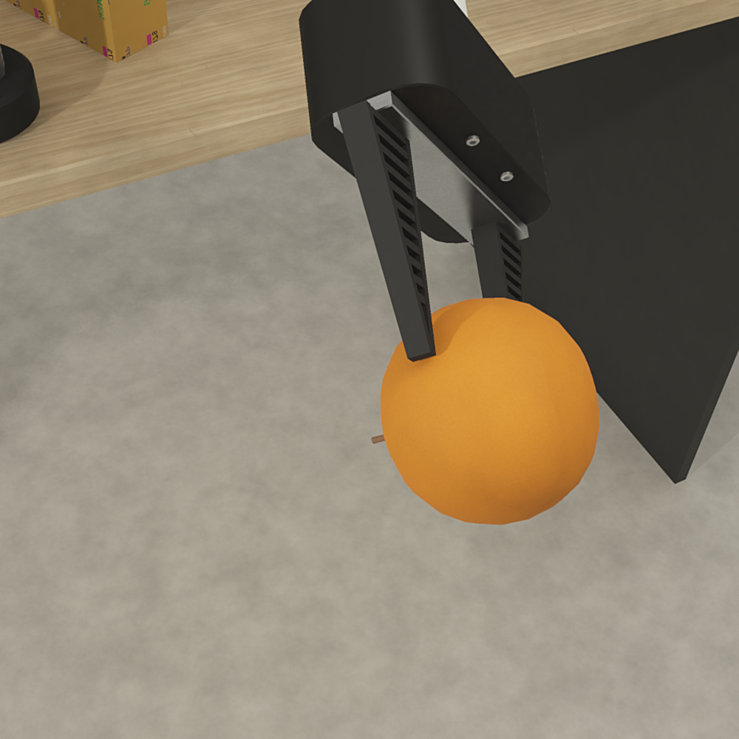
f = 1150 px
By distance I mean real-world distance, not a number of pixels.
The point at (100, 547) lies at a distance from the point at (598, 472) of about 716 millimeters.
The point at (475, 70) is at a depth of 423 millimeters.
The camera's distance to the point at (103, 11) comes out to 866 millimeters.
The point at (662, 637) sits 1497 millimeters from the camera.
